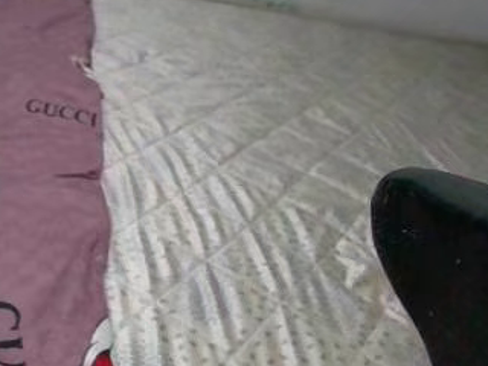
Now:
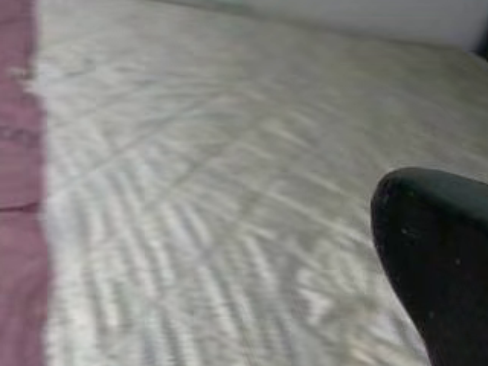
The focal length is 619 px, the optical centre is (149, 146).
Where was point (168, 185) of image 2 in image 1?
[215, 162]
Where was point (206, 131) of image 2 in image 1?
[251, 117]
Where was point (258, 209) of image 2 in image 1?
[299, 186]
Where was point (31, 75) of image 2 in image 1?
[90, 64]
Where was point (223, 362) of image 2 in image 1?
[263, 311]
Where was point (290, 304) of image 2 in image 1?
[327, 267]
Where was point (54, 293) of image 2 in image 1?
[112, 247]
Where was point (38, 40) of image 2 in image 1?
[97, 34]
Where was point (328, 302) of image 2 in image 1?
[363, 268]
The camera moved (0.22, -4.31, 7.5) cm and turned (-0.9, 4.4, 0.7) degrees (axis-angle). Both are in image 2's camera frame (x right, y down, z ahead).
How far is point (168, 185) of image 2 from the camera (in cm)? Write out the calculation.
Same point in image 1: (215, 162)
Lens distortion: small
Corrected for the turn = (215, 162) rotated by (0.9, -4.4, -0.7) degrees = (167, 152)
Shift in y = 152 - 185 = -33 px
Pixels from centre = 152 - 146 = 6 px
Depth = (focal length × move down - pixels from centre × move ahead) / shift = (619 × (-4.31) - 6 × 7.5) / (-33) = (-2667.89 - 45) / (-33) = -2712.89 / (-33) = 82.2 cm
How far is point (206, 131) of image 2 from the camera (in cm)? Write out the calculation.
Same point in image 1: (251, 117)
Lens distortion: small
Corrected for the turn = (251, 117) rotated by (0.9, -4.4, -0.7) degrees = (202, 107)
Shift in y = 107 - 131 = -24 px
Pixels from centre = 107 - 146 = -39 px
Depth = (focal length × move down - pixels from centre × move ahead) / shift = (619 × (-4.31) - (-39) × 7.5) / (-24) = (-2667.89 - (-292.5)) / (-24) = -2375.39 / (-24) = 99.0 cm
